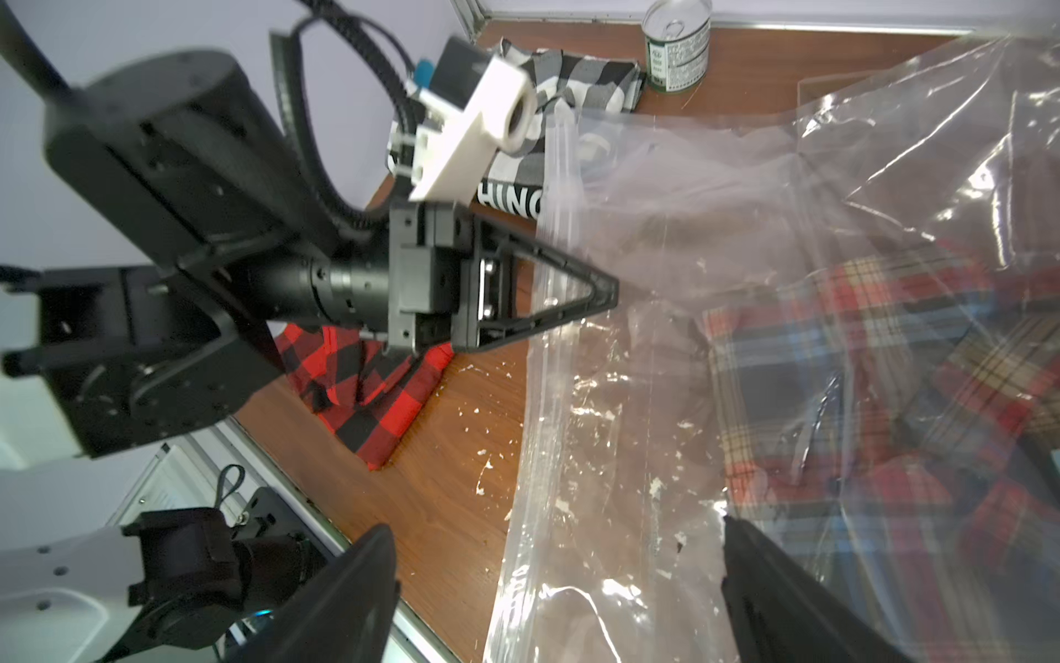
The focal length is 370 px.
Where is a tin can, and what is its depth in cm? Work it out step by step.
Location: (675, 26)
Endpoints: (646, 46), (708, 46)
Size in pixels = 708 - 646 = 62 px
Physical size ≈ 7.6 cm
Distance from the camera = focal length * physical size / size in pixels = 370 * 7.6 / 62 = 45.4 cm
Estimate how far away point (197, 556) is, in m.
0.301
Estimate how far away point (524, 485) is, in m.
0.356
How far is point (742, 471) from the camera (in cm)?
31.1
